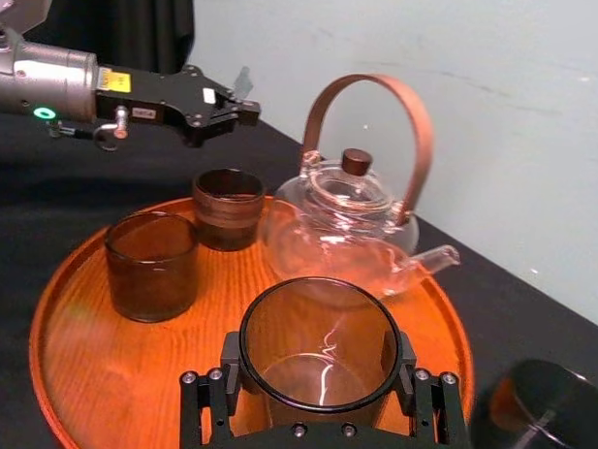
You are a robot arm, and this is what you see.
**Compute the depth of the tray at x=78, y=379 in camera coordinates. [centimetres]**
24.2cm, roughly.

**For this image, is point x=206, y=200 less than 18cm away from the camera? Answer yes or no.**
No

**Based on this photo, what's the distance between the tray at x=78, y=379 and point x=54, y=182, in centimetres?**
About 29.4cm, straight-line.

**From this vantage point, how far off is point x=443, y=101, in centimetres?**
About 48.4cm from the camera.

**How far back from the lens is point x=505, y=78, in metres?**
I'd estimate 0.423m.

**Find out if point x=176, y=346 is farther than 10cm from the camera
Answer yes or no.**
Yes

